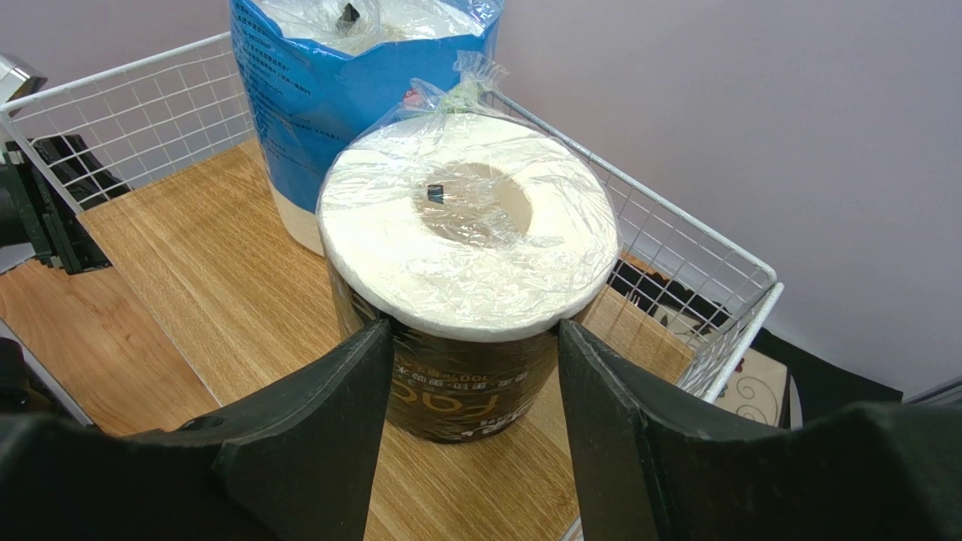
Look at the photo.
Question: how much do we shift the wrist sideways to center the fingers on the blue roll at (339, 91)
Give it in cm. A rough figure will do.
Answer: left: 5

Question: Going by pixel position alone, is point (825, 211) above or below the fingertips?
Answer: Above.

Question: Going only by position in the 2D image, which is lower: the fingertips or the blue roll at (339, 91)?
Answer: The fingertips.

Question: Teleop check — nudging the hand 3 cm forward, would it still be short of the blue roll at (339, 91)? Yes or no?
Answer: Yes.

